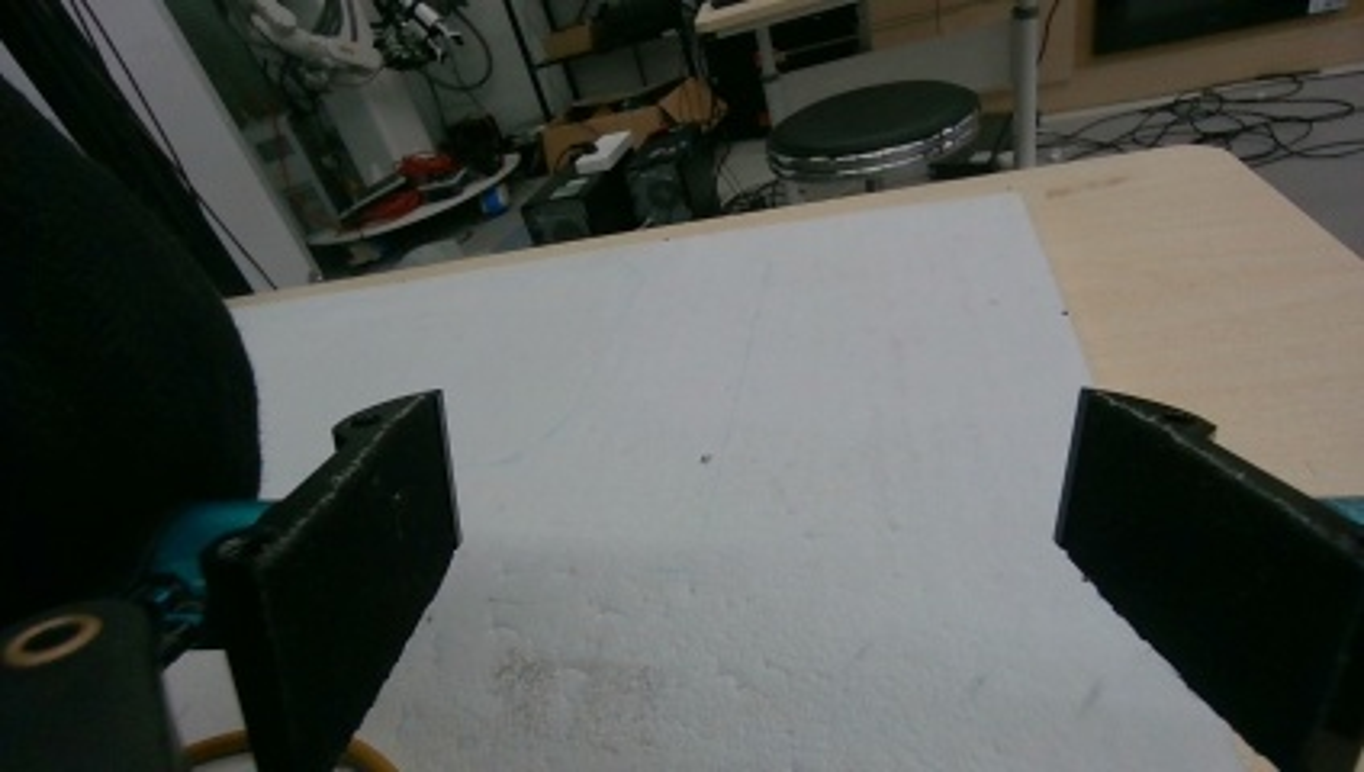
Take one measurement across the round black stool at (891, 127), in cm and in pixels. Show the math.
Real span ≈ 30.4 cm
Endpoints: (767, 149), (979, 113)
Span in pixels = sqrt((979 - 767)^2 + (149 - 113)^2) = 215 px
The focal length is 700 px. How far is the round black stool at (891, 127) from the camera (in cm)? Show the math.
Distance from the camera = focal length * real span / span in pixels = 700 * 30.4 / 215 = 99.0 cm
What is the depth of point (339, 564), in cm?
6.9
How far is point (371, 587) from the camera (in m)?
0.07
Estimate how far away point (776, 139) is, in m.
1.08
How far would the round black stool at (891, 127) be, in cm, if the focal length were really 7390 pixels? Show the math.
Distance from the camera = focal length * real span / span in pixels = 7390 * 30.4 / 215 = 1044.9 cm
